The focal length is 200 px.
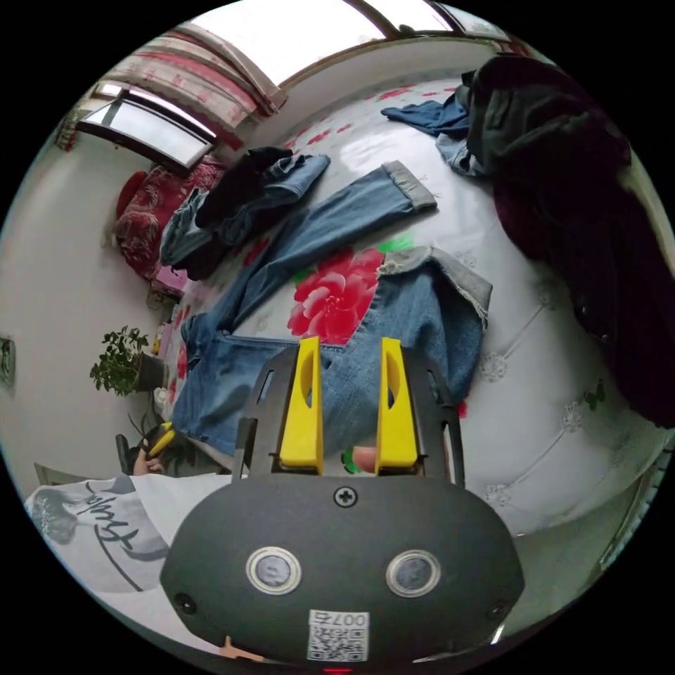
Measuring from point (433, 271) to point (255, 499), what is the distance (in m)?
0.20

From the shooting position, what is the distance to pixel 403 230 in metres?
0.25

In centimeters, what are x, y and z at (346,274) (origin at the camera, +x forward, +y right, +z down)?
(27.7, 1.2, -10.1)

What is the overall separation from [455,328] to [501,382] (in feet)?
0.23

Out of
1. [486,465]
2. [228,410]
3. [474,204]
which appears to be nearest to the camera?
[486,465]

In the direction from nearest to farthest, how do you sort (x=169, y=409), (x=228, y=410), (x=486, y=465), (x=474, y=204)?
(x=486, y=465) → (x=474, y=204) → (x=228, y=410) → (x=169, y=409)

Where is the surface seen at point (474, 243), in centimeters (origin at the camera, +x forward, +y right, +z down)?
(18.8, 16.5, -12.2)

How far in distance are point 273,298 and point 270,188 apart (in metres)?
0.27

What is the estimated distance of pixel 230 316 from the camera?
39.9 centimetres

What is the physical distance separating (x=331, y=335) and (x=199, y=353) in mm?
397

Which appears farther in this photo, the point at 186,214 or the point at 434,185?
the point at 186,214

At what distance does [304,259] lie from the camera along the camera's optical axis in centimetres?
32.0

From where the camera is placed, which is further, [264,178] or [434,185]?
[264,178]

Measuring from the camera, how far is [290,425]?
0.07 m

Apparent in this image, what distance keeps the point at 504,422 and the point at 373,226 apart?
11.76 inches

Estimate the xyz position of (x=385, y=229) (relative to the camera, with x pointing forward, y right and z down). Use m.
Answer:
(0.262, 0.070, -0.171)

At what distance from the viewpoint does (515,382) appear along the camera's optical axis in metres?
0.14

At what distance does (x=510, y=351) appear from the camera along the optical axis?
14.8cm

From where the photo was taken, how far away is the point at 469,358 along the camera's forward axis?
0.495ft

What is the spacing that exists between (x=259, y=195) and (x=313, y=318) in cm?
35.2

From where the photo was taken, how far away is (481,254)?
0.598 feet

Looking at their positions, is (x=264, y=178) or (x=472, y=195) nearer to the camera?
(x=472, y=195)

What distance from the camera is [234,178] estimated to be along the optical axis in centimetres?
33.5
